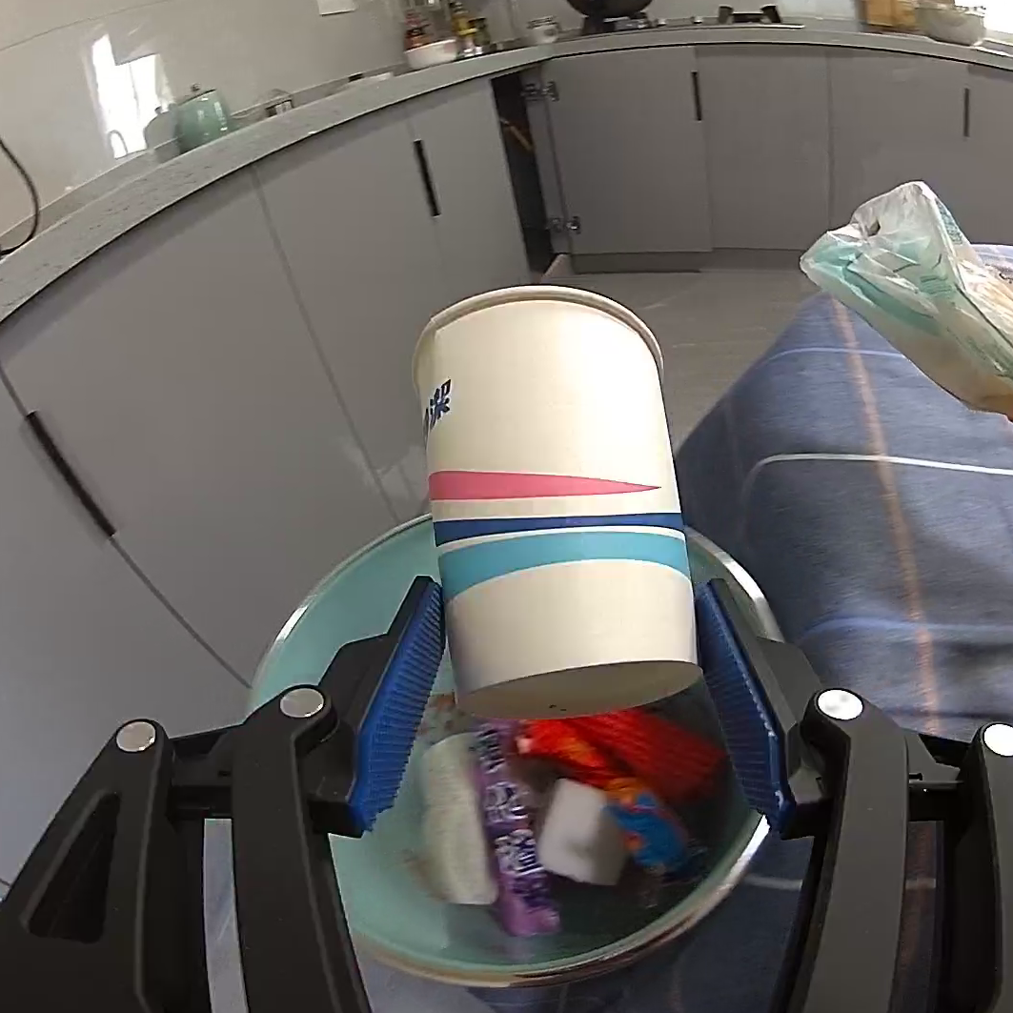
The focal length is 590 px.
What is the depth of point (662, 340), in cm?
151.0
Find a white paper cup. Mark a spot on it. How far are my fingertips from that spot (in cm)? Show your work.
Where the fingertips would meet: at (565, 600), depth ≈ 13.1 cm
White paper cup: at (557, 478), depth ≈ 11.1 cm
Forward = object depth − fingertip depth = 11.1 − 13.1 = -2.0 cm
Right of the fingertips ≈ -0.2 cm
Down from the fingertips ≈ -2.9 cm
Total distance = √(forward² + right² + down²) = √((-2.0)² + (-0.2)² + (-2.9)²) = 3.5 cm
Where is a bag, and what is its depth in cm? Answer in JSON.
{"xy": [947, 305], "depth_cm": 14.6}
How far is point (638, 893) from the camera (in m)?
0.257
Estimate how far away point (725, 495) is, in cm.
29.5
